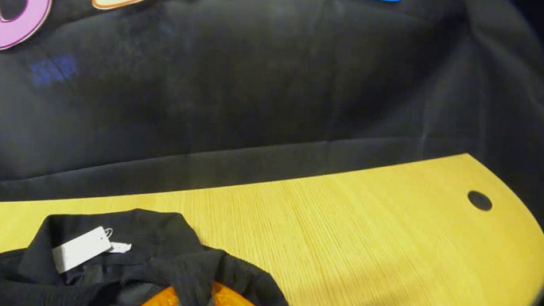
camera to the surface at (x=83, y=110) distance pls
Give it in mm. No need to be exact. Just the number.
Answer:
398
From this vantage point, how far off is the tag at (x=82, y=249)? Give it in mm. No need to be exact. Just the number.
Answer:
194
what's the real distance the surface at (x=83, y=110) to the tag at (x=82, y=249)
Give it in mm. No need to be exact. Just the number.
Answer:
337
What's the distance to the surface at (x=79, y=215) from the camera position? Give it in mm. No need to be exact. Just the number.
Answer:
232
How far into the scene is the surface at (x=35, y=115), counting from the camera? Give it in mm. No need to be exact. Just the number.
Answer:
366
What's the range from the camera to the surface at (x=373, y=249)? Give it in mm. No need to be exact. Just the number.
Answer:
213
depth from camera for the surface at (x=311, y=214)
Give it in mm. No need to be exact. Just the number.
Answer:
260
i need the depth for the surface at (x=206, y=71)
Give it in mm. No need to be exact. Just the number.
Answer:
441
